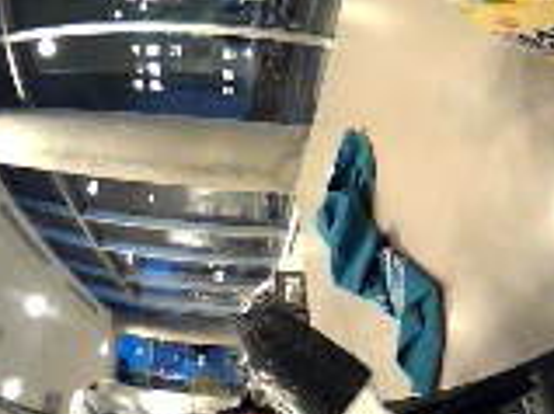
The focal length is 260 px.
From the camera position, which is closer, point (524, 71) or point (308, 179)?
point (524, 71)

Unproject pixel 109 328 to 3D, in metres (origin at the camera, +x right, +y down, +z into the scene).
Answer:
(-3.719, 2.862, 5.196)

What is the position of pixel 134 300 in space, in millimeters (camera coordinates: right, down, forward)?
(-2853, 1972, 4926)

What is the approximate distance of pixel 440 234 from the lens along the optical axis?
1.048ft

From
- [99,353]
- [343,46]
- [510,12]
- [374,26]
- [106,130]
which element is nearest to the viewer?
[510,12]

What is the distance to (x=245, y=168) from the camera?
80.86 inches

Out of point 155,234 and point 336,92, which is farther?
point 155,234

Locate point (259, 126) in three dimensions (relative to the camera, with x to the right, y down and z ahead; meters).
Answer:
(-0.149, -0.654, 2.100)

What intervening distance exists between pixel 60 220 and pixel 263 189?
362.2cm

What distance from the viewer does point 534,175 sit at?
17.6 centimetres

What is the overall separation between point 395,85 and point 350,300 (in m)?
0.496

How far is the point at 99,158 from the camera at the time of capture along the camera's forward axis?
184.4cm

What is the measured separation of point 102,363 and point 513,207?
22.473ft

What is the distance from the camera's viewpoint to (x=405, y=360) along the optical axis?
34.6 centimetres

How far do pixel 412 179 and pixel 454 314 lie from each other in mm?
212

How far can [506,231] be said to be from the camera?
212 millimetres

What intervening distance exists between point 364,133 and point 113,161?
1.995 meters

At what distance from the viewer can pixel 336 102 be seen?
2.556 ft

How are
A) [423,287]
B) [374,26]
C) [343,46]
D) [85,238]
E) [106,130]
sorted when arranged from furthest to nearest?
[85,238] > [106,130] > [343,46] > [374,26] > [423,287]

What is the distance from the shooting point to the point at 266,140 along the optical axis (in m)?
2.051

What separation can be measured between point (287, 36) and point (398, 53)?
5.807ft

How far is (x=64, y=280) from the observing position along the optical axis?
3947 millimetres

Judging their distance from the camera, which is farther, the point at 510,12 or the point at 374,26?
the point at 374,26
